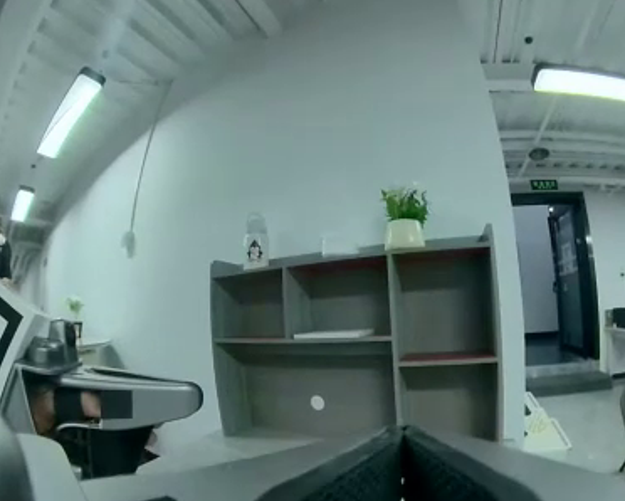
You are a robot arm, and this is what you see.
the point at (382, 148) depth estimate - 776 millimetres
camera depth of the point at (452, 84) - 725 millimetres
the point at (447, 130)/the point at (323, 153) closer to camera - the point at (447, 130)
the point at (299, 333) camera depth - 695 millimetres
nearer item, the point at (503, 281) vs the point at (241, 197) - the point at (503, 281)
3D dist the point at (503, 281) to the point at (299, 333) - 569 millimetres
